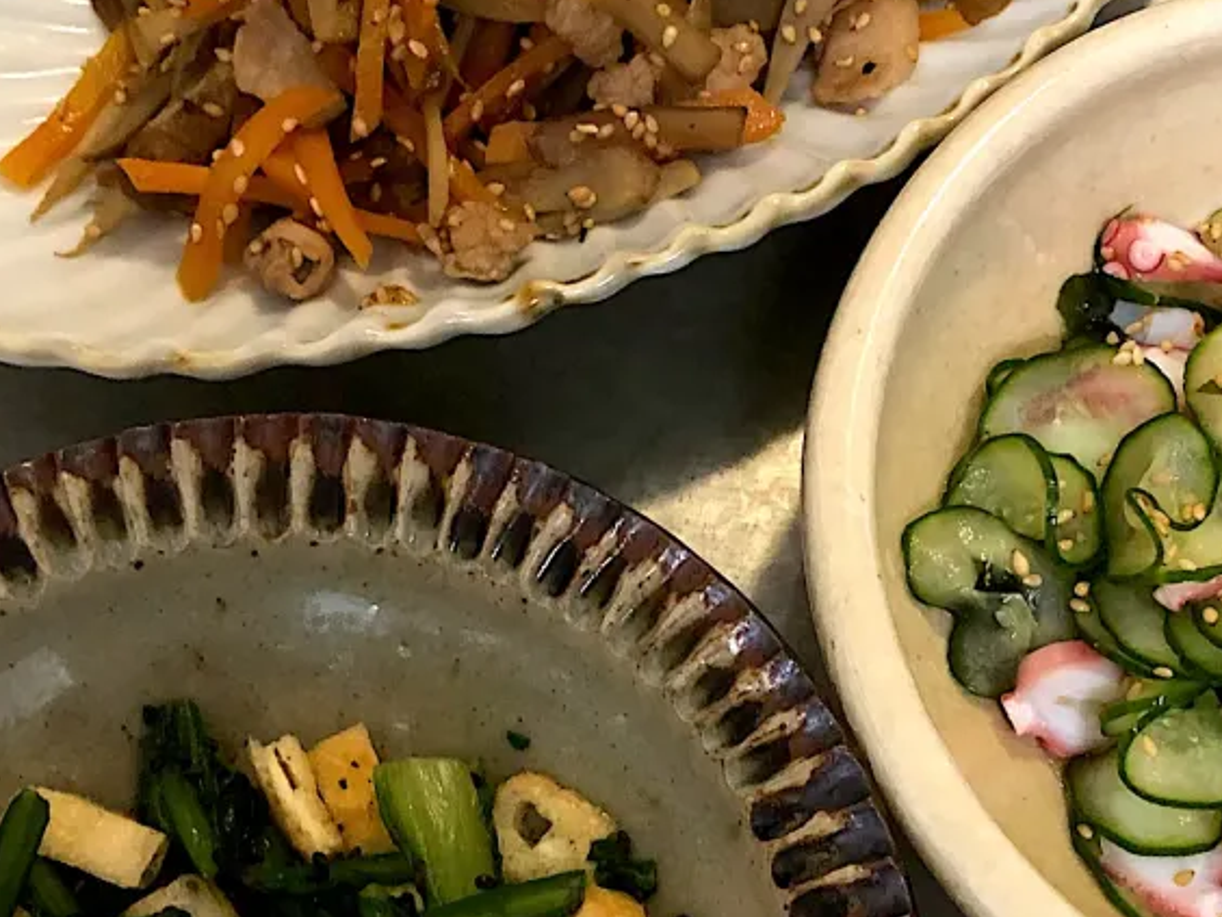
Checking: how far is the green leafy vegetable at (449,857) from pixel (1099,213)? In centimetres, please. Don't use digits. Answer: fifteen centimetres
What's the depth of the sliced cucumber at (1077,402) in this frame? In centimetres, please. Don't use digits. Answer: forty-two centimetres
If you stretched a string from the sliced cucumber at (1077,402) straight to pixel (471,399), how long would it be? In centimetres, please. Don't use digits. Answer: eleven centimetres
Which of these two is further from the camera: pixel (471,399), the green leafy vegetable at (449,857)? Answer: pixel (471,399)
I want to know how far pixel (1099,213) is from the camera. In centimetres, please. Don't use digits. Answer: forty-four centimetres
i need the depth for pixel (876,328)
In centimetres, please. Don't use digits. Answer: forty centimetres
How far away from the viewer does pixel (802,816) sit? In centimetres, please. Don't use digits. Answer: thirty-eight centimetres
